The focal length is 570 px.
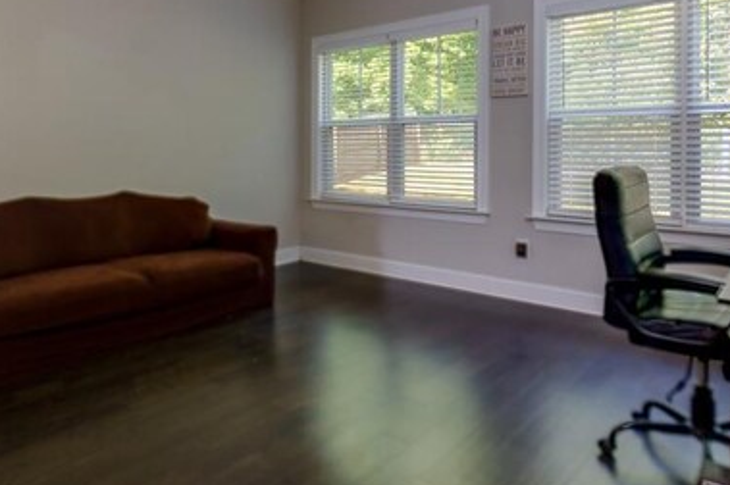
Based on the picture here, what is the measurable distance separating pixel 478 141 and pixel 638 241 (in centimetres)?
208

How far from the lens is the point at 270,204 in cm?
530

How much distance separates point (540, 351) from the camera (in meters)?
3.35

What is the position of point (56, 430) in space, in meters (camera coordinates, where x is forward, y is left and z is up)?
(2.23, 1.26, -0.76)

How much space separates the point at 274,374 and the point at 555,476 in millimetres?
1353

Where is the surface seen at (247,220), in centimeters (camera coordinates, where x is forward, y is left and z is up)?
(508, 109, 21)

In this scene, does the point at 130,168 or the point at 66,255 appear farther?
the point at 130,168

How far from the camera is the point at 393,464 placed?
2.13 metres

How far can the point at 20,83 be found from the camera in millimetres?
3341

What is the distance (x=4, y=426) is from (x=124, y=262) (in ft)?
4.64

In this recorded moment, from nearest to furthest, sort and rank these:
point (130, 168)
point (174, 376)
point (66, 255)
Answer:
1. point (174, 376)
2. point (66, 255)
3. point (130, 168)

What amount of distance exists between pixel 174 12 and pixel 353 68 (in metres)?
1.69

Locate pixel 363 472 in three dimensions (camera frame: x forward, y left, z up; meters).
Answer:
(2.07, 0.02, -0.80)

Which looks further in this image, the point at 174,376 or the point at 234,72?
the point at 234,72

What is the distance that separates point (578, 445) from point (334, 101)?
3825 millimetres

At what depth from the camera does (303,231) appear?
18.5 ft

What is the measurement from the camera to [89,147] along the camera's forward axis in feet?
12.4

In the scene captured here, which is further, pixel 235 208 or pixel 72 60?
pixel 235 208

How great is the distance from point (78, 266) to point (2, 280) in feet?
1.49

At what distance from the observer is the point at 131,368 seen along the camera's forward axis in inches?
113

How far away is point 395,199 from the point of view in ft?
16.3

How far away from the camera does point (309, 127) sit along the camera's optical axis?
17.9 feet

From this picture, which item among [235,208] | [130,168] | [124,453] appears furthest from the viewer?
[235,208]
